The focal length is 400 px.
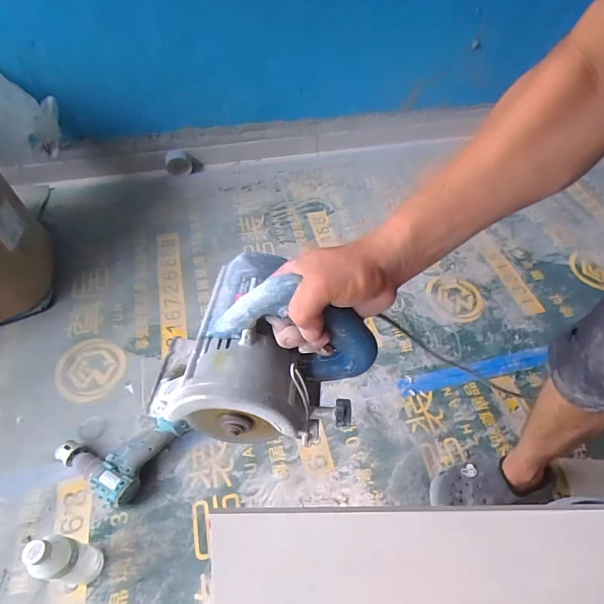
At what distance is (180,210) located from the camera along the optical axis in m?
1.295

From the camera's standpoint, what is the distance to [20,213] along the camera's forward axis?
1.002 meters

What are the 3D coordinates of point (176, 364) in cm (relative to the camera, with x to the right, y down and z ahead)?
(-13.6, 6.7, 43.7)

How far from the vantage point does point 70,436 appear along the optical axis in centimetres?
87.6

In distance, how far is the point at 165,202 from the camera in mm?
1299

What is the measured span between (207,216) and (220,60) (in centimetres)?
72.4

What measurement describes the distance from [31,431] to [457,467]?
91.4 cm

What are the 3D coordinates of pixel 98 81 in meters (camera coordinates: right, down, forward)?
(-0.679, -0.738, 1.350)

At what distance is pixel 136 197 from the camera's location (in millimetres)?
1310

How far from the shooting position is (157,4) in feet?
4.024

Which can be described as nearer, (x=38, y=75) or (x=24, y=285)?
(x=24, y=285)

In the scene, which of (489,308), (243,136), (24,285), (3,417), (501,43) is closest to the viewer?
(3,417)

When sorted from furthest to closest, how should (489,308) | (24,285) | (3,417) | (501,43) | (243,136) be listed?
(501,43) > (243,136) > (489,308) > (24,285) > (3,417)

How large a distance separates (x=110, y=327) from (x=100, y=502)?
0.421 m

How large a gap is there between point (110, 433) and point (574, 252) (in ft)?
4.675

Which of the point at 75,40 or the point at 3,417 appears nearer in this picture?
the point at 3,417

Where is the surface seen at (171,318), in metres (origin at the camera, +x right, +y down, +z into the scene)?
(-0.350, 0.043, 1.080)

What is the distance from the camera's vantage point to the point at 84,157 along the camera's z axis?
1.326m

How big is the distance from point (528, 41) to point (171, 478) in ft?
6.540

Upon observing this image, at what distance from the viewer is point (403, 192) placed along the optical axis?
1.524 meters

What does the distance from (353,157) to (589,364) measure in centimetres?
130.5

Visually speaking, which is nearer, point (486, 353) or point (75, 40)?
point (486, 353)

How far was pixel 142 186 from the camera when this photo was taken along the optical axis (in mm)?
1362
